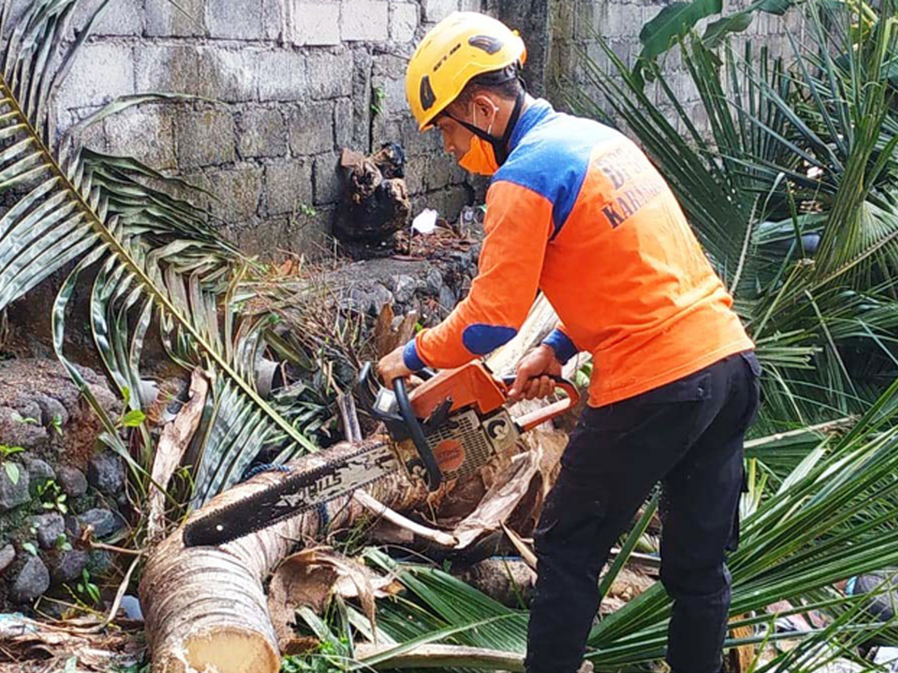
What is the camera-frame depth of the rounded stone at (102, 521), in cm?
338.7
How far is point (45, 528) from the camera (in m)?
3.213
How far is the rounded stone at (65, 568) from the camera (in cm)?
327.7
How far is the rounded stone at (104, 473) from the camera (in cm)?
338.5
